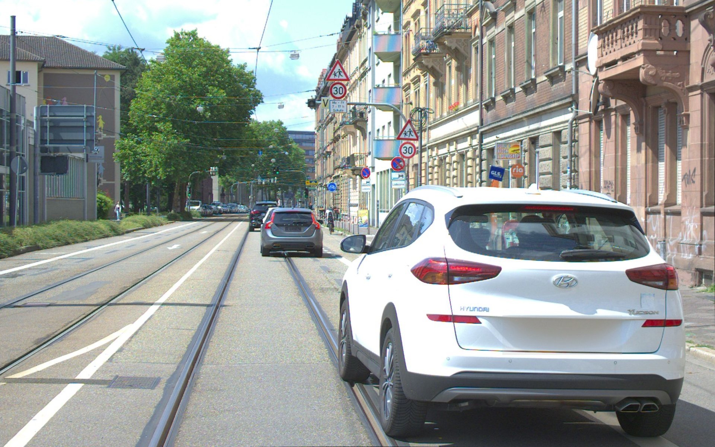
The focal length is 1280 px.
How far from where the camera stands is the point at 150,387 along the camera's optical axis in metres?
10.5

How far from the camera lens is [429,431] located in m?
7.62

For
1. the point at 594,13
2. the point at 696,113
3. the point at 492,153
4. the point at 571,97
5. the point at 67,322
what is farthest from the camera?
the point at 492,153

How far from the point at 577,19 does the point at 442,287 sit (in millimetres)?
25201

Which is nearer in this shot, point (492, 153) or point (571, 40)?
point (571, 40)

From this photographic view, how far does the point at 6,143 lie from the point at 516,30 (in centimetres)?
3034

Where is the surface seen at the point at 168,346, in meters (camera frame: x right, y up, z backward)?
(-1.95, -1.33, -13.34)

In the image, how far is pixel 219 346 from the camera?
13.5m

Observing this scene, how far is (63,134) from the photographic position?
232ft

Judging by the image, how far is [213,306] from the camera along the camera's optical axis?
18804 mm

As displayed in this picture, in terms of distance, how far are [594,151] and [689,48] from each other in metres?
7.57

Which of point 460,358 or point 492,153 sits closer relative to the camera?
point 460,358

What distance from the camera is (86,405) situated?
9.44 metres

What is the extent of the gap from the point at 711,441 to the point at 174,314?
387 inches

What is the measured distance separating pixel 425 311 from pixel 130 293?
13711 mm

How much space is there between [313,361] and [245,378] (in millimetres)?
1326

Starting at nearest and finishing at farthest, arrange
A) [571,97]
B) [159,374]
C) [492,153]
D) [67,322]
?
[159,374] < [67,322] < [571,97] < [492,153]

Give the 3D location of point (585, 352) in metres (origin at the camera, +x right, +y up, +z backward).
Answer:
(1.31, -0.76, -7.28)

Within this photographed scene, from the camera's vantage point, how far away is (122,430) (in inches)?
332

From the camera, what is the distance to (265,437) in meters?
8.25

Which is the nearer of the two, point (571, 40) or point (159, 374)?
point (159, 374)

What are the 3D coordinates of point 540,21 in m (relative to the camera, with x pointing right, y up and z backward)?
(5.23, 5.53, -35.91)

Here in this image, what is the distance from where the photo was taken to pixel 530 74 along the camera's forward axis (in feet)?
121
